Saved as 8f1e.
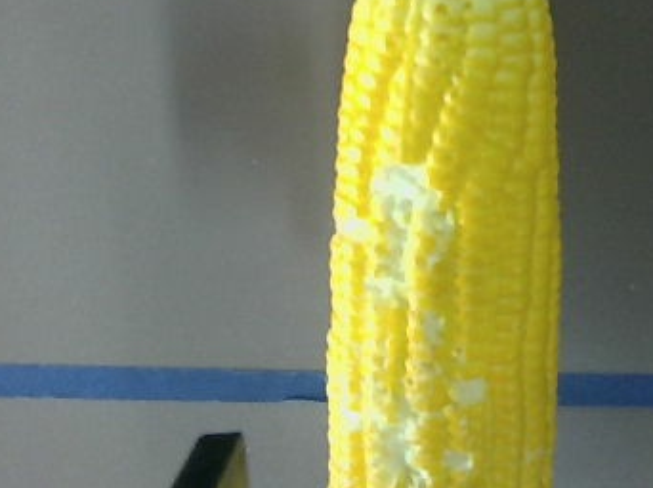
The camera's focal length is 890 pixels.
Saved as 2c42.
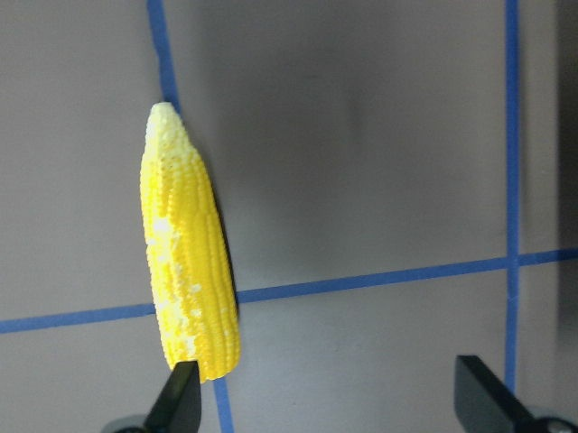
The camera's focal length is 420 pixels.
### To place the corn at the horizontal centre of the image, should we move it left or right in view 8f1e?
Left.

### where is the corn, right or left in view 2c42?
Left.

